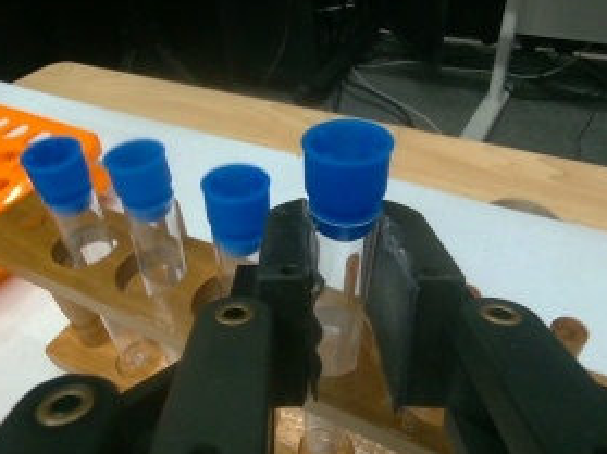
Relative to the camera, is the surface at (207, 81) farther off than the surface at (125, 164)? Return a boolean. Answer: True
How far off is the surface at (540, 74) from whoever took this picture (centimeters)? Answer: 171.5 cm, roughly.
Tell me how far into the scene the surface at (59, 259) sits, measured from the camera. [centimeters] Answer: The depth is 15.8 cm.
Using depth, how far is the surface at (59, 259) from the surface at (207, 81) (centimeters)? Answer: That's roughly 149.1 cm.
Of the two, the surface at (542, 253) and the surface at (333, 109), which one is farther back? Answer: The surface at (333, 109), by depth.
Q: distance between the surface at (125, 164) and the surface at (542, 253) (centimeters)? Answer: About 22.4 cm, straight-line.
